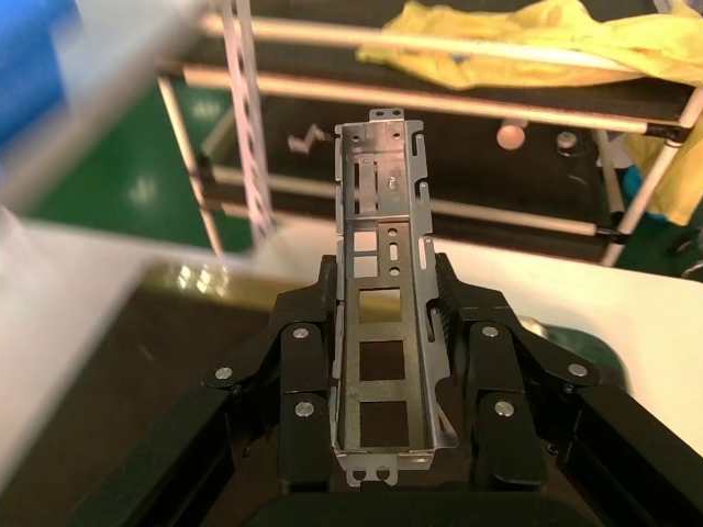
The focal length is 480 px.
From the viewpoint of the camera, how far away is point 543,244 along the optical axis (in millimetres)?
1256

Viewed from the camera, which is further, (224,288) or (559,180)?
(559,180)

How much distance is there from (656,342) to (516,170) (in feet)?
2.860

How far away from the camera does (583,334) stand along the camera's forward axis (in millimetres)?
592

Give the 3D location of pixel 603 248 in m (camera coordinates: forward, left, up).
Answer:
(1.259, -0.671, 0.039)

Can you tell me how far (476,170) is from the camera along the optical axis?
4.506ft

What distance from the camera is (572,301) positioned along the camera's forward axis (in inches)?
24.90

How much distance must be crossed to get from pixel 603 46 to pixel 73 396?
103.0 centimetres

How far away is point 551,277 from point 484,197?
27.08 inches

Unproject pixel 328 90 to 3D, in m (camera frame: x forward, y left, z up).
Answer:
(0.985, 0.046, 0.355)

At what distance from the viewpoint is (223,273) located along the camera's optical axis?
1.820 ft

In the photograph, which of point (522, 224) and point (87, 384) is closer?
point (87, 384)

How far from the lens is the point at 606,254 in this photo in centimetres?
125.3

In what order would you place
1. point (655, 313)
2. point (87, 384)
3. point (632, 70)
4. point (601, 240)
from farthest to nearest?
point (601, 240), point (632, 70), point (655, 313), point (87, 384)

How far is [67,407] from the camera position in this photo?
0.461 meters

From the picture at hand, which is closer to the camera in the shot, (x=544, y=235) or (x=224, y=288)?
(x=224, y=288)

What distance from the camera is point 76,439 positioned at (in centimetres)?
43.8

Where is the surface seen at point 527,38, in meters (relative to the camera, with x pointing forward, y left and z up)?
(0.933, -0.346, 0.441)

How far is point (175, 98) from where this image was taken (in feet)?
3.540

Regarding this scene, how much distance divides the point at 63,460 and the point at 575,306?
603 mm

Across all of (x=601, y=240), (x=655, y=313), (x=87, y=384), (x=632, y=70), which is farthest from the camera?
(x=601, y=240)

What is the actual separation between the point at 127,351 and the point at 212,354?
8.7 centimetres

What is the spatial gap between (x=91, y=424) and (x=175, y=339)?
0.354 ft
